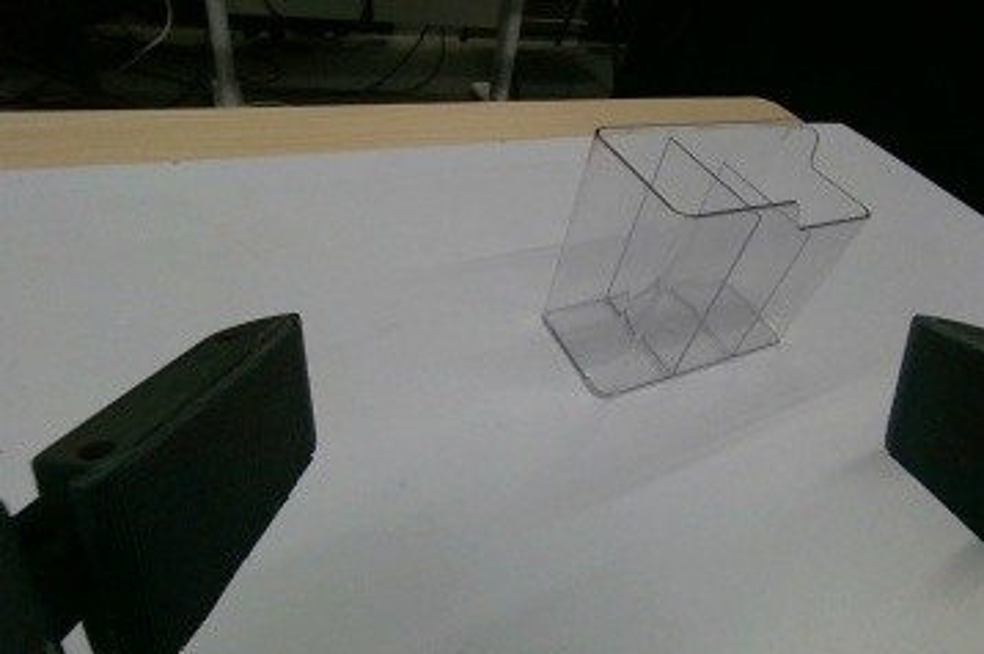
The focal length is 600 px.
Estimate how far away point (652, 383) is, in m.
0.29
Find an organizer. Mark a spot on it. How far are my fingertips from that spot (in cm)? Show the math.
Where the fingertips would meet: at (613, 340), depth ≈ 11.2 cm
Organizer: at (713, 223), depth ≈ 21.3 cm
Forward = object depth − fingertip depth = 21.3 − 11.2 = 10.1 cm
Right of the fingertips ≈ 4.4 cm
Down from the fingertips ≈ -4.0 cm
Distance = √(forward² + right² + down²) = √(10.1² + 4.4² + (-4.0)²) = 11.7 cm
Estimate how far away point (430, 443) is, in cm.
23.5
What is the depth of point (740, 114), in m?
0.62
